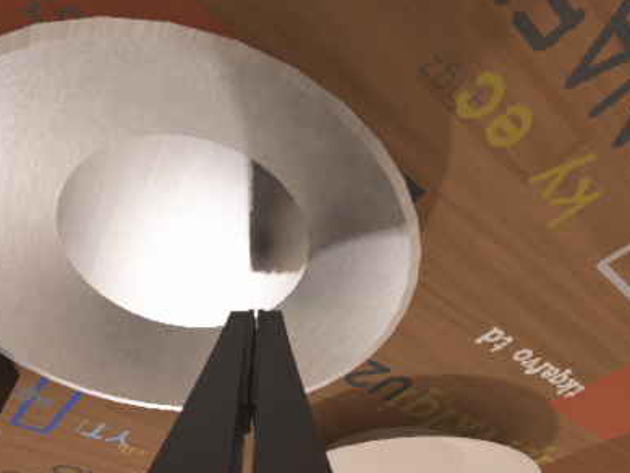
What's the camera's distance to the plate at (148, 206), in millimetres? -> roughly 128 millimetres
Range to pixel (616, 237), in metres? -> roughly 0.153 metres
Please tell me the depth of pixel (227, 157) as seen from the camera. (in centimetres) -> roughly 12.0 centimetres
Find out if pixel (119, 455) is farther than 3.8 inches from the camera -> yes
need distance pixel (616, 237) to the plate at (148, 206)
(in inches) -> roughly 6.2 inches
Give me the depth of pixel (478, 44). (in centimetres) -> roughly 11.0 centimetres
